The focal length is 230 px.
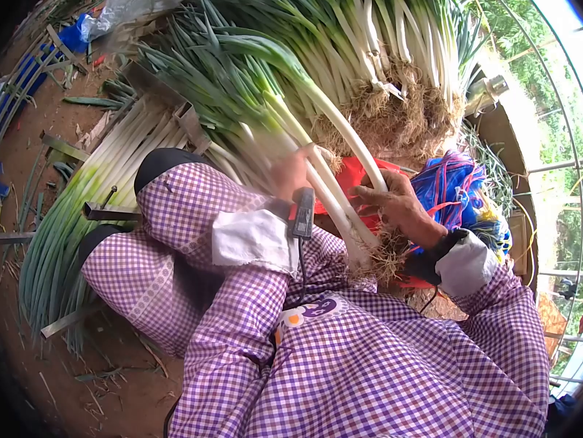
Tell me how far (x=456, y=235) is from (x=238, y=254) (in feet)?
1.019

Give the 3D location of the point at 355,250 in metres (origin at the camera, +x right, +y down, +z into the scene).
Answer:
(0.105, 0.051, 0.353)

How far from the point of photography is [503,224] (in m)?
0.692

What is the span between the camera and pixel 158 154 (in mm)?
285

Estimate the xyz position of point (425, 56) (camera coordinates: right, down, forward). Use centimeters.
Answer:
(42.3, -50.9, 46.9)

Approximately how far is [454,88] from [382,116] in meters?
0.337

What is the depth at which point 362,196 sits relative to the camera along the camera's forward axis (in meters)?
0.345

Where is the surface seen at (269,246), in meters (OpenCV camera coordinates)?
(-0.029, 0.035, 0.291)

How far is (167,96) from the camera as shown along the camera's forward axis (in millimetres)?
497

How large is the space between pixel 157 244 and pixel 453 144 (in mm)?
1289

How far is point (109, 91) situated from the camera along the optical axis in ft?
2.286

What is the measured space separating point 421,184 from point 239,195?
605mm

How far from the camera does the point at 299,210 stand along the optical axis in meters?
0.306

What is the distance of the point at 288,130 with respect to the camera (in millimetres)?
441

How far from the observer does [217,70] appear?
20.64 inches

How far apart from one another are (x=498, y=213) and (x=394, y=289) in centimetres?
63.0

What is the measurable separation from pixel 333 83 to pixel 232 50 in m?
0.319

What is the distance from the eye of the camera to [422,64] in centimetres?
50.3
